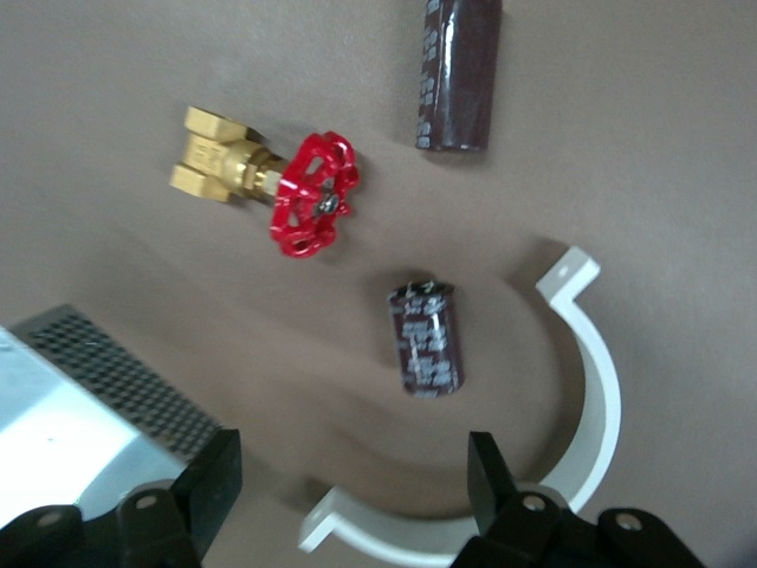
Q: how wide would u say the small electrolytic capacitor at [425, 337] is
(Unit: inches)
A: 1.1 inches.
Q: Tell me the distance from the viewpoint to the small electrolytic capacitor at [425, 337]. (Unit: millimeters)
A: 204 millimeters.
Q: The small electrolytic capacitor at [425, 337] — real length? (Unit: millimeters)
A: 53 millimeters.
